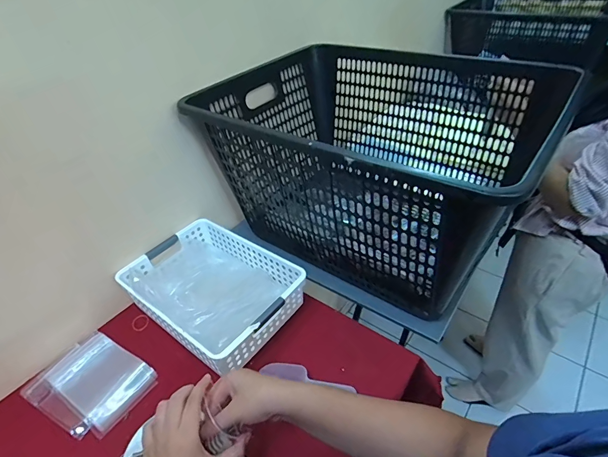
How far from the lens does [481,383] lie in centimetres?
129.0

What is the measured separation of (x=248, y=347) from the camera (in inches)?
22.36

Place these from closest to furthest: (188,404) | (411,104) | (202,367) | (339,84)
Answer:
(188,404)
(202,367)
(411,104)
(339,84)

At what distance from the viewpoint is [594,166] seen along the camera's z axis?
673 millimetres

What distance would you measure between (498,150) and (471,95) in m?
0.122

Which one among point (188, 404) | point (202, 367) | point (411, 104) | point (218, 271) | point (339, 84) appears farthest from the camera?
point (339, 84)

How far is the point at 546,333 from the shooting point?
0.943 meters

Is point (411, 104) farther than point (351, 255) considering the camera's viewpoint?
Yes

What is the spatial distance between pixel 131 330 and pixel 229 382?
0.309 m

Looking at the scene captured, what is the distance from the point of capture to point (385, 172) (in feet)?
1.333

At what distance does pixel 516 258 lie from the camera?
908 millimetres

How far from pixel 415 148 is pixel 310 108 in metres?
0.273

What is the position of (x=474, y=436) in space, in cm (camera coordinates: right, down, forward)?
(18.3, 22.3, 38.5)

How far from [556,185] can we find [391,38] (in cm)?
86.4

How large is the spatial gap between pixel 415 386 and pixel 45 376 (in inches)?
23.61

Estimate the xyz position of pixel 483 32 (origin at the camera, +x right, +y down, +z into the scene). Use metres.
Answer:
(0.742, -0.810, 1.481)

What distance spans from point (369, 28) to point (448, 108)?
725 mm

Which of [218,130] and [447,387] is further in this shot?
[447,387]

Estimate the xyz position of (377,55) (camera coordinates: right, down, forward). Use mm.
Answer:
(160, -377, 781)

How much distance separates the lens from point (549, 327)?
36.45 inches

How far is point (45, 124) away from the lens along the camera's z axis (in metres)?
0.774

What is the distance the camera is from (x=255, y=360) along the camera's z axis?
0.604m

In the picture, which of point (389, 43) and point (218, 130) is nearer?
point (218, 130)
